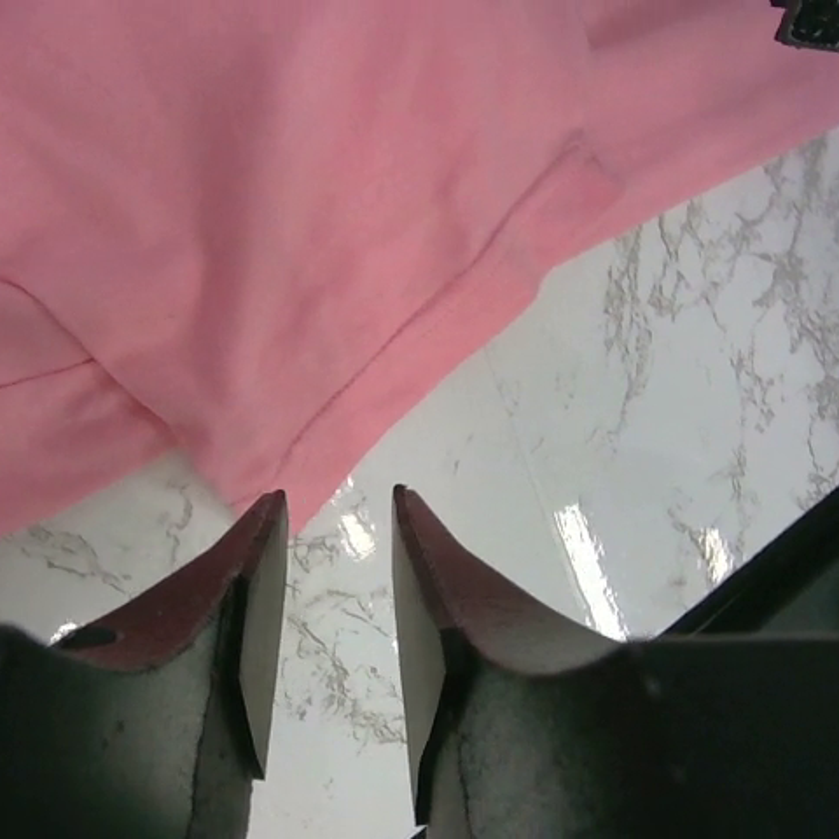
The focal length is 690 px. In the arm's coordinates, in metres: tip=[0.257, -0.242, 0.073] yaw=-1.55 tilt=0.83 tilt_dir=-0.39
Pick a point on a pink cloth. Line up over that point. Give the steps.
Pink cloth: at (91, 236)
Where the gripper would land: (260, 460)
Gap right in the image: about -0.044 m
Gap up in the image: about 0.063 m
Image right, in the arm's axes = (cos(yaw), sin(yaw)) = (cos(-1.55), sin(-1.55)) = (0.021, -1.000)
Image up, in the arm's axes = (-sin(yaw), cos(yaw)) = (1.000, 0.021)
Move = gap right * image right + gap up * image up = -0.044 * (0.021, -1.000) + 0.063 * (1.000, 0.021) = (0.062, 0.045) m
Goal = tip + move = (0.257, -0.242) + (0.062, 0.045) = (0.319, -0.197) m
Distance to move = sqrt(0.062^2 + 0.045^2) = 0.077 m
Lined up before moving (within 0.02 m)? 0.077 >= 0.02, so no
